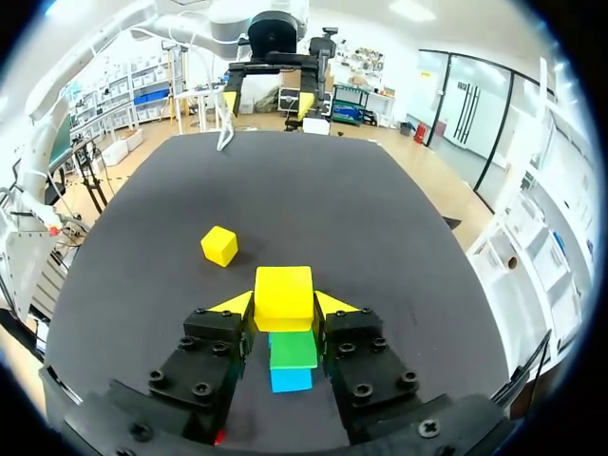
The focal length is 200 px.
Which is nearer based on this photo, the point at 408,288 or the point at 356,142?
the point at 408,288

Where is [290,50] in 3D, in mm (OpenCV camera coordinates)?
(-1, -261, 224)

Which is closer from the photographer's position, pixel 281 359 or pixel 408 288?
pixel 281 359

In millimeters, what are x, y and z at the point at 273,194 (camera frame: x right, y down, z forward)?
(-29, -44, 326)

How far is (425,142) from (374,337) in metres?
4.692

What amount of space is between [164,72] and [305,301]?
4511mm

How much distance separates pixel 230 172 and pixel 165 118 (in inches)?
173.86

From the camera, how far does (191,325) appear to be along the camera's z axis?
2.38 inches

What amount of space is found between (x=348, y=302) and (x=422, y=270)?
0.129 m

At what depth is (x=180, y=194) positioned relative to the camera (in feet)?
1.015

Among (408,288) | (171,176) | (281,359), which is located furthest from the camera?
(171,176)

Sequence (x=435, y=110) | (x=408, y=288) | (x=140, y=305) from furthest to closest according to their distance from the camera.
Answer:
(x=435, y=110)
(x=408, y=288)
(x=140, y=305)

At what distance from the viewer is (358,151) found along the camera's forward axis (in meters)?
0.502

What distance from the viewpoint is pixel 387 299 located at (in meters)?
0.201

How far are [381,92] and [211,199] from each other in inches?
180.50

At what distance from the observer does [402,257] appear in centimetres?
24.8

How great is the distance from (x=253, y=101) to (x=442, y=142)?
4004 mm

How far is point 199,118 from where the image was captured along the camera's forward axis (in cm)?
230.4

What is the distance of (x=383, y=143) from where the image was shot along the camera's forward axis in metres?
2.842

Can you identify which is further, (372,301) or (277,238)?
(277,238)

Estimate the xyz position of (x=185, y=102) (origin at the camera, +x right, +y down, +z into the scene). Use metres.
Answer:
(-1.994, -2.260, 2.930)

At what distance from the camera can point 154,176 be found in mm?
347

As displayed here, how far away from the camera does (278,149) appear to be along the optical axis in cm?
45.8
